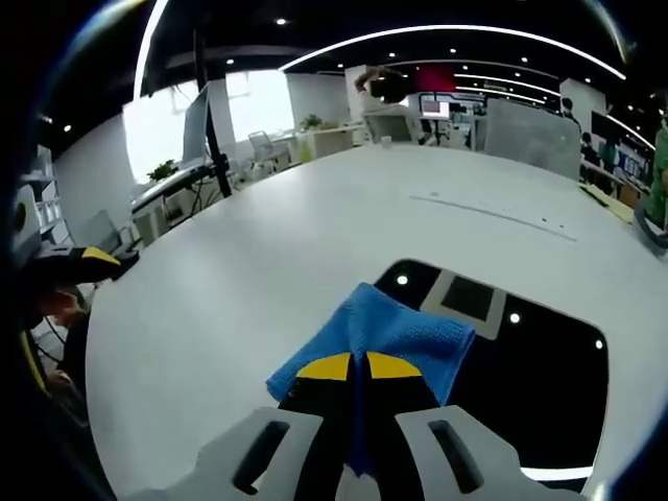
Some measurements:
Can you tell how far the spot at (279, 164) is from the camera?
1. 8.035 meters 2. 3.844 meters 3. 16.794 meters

2

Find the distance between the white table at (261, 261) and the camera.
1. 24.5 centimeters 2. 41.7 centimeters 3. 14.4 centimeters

1

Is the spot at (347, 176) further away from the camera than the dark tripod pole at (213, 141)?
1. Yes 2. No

2

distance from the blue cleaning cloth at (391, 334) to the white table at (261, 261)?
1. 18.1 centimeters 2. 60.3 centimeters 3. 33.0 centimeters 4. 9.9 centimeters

1

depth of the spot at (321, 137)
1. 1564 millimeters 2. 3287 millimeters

2

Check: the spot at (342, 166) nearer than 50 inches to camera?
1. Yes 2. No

1

